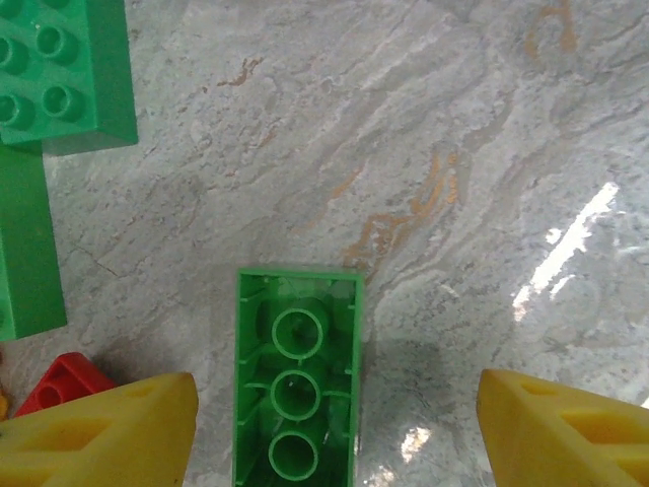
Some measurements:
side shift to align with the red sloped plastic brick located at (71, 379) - 8.0 cm left
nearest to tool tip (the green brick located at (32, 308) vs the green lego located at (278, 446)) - The green lego
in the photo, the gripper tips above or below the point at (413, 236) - Below
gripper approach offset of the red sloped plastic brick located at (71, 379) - 2.0 cm
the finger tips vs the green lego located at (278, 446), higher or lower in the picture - Higher
